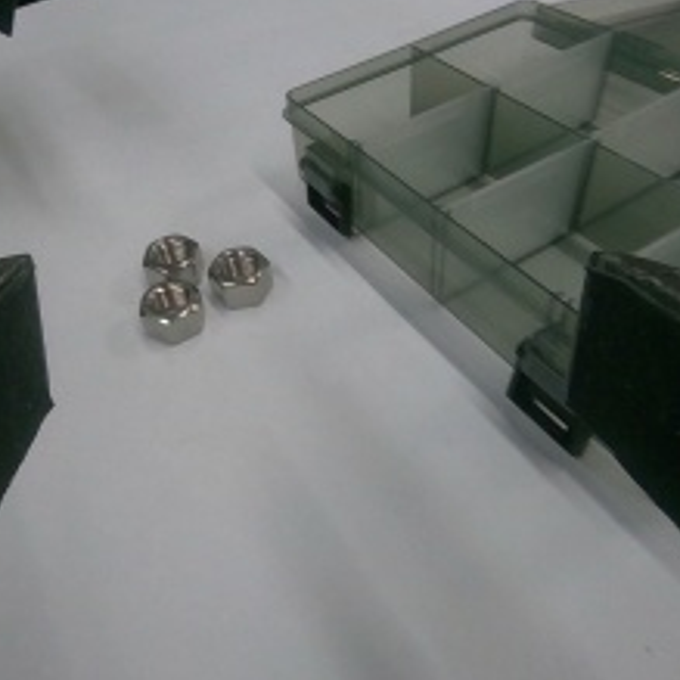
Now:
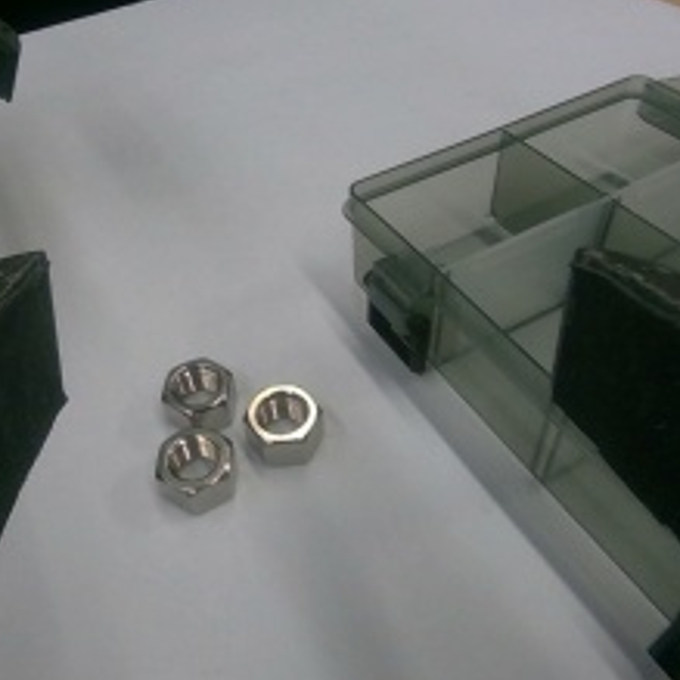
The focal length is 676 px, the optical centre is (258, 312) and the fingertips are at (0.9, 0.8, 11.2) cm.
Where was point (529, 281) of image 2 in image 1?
[435, 157]
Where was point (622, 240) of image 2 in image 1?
[510, 123]
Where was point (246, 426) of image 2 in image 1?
[210, 280]
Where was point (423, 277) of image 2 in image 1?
[343, 153]
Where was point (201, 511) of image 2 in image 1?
[176, 341]
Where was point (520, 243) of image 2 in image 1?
[419, 123]
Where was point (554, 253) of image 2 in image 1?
[450, 133]
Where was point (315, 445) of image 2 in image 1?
[265, 291]
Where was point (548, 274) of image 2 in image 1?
[449, 152]
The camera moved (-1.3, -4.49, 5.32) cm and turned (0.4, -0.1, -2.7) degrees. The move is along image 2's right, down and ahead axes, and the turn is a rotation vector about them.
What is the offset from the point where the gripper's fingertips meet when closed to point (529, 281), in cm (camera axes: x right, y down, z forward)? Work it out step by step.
In image 1: (435, 157)
Lens distortion: small
With the camera's turn undone = (435, 157) rotated by (-0.4, 0.1, 2.7) degrees = (443, 170)
Parallax in y = 170 - 281 = -111 px
Pixels from centre = 170 - 312 = -142 px
Depth = (focal length · move down - pixels from centre · move ahead) / parallax = (676 · (-4.49) - (-142) · 5.32) / (-111) = (-3035.24 - (-755.44)) / (-111) = -2279.8 / (-111) = 20.5 cm
Right of the camera = (x - centre x) · depth / focal length = (529 - 258) · 20.5 / 676 = 8.2 cm
Down from the camera = (y - centre y) · depth / focal length = (281 - 312) · 20.5 / 676 = -0.9 cm
From the fingertips = (right, down, depth) - fingertips = (8.2, -0.9, 20.5) - (0.9, 0.8, 11.2) = (7.3, -1.7, 9.3) cm
Would the fingertips close on that exact spot? no
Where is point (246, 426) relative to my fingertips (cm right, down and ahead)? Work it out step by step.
In image 1: (210, 280)
Lens distortion: small
With the camera's turn undone = (210, 280) rotated by (-0.4, 0.1, 2.7) degrees = (213, 283)
Parallax in y = 283 - 426 = -143 px
Pixels from centre = 283 - 312 = -29 px
Depth = (focal length · move down - pixels from centre · move ahead) / parallax = (676 · (-4.49) - (-29) · 5.32) / (-143) = (-3035.24 - (-154.28)) / (-143) = -2880.96 / (-143) = 20.1 cm
Right of the camera = (x - centre x) · depth / focal length = (246 - 258) · 20.1 / 676 = -0.4 cm
Down from the camera = (y - centre y) · depth / focal length = (426 - 312) · 20.1 / 676 = 3.4 cm
From the fingertips = (right, down, depth) - fingertips = (-0.4, 3.4, 20.1) - (0.9, 0.8, 11.2) = (-1.3, 2.6, 8.9) cm
Would the fingertips close on that exact spot? no
